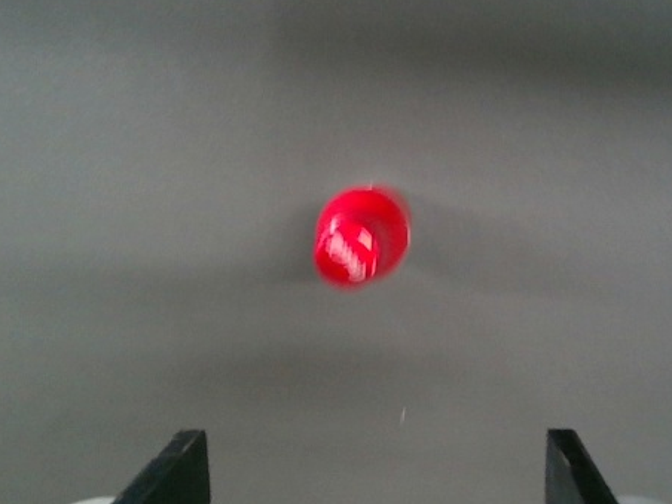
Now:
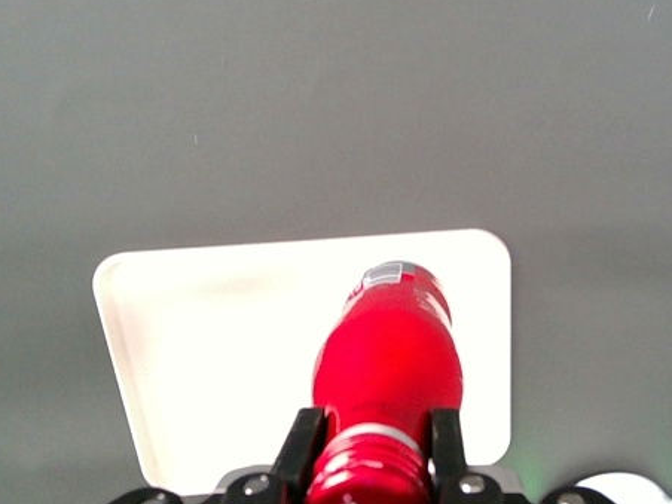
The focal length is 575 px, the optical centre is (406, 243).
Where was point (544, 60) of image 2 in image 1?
[295, 417]
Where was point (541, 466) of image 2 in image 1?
out of view
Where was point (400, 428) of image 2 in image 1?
moved
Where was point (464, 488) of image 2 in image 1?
on the gripper
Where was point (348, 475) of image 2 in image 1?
moved
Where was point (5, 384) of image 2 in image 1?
out of view
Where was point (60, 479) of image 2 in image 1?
out of view
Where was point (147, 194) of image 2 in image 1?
out of view
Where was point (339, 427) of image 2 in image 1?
moved
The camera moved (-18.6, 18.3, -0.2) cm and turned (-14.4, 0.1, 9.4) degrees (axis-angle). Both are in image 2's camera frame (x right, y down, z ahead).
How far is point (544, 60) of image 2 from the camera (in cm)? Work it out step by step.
Same point in image 1: (295, 417)
Lens distortion: small
With the camera's turn undone = (295, 417) rotated by (14.4, -0.1, -9.4) degrees = (316, 283)
Shift in x = 316 - 544 = -228 px
Pixels from centre = 316 - 406 = -90 px
Depth = (focal length × move right - pixels from centre × move ahead) / shift = (575 × (-18.6) - (-90) × (-0.2)) / (-228) = (-10695 - 18) / (-228) = -10713 / (-228) = 47.0 cm
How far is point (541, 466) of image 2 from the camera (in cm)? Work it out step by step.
Same point in image 1: out of view, so can't triangulate
Depth ≈ 59.1 cm
